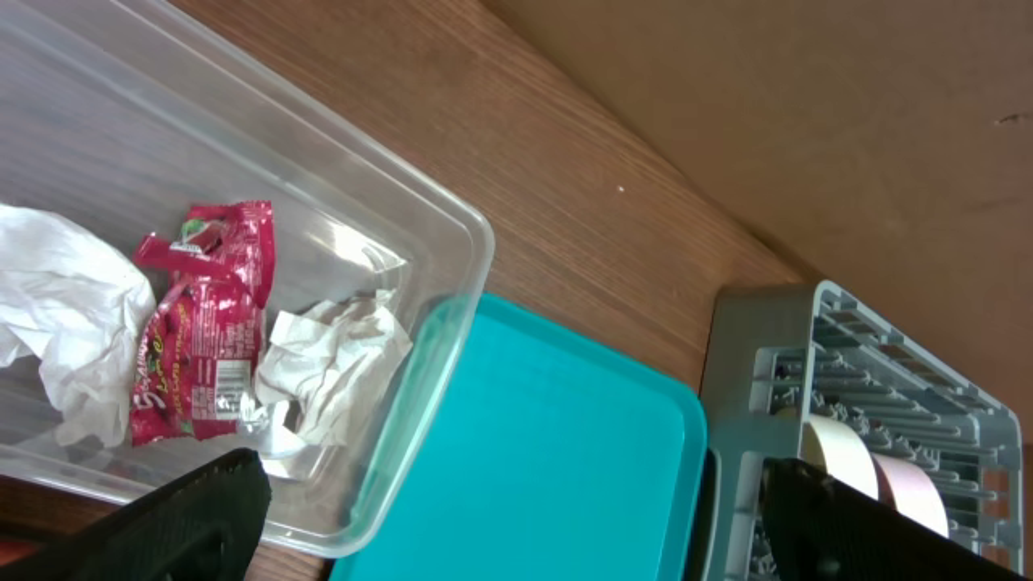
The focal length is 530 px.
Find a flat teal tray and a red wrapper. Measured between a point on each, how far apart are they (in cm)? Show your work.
Flat teal tray: pixel (549, 452), depth ≈ 41.8 cm
Red wrapper: pixel (204, 323), depth ≈ 28.3 cm
Offset across the image ≈ 22.5 cm
Depth offset = 41.8 - 28.3 = 13.5 cm
Distance = √(offset across the image² + depth offset²) = √(22.5² + 13.5²) = 26.2 cm
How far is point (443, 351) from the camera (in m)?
0.280
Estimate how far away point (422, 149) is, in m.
0.394
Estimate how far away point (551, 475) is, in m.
0.416
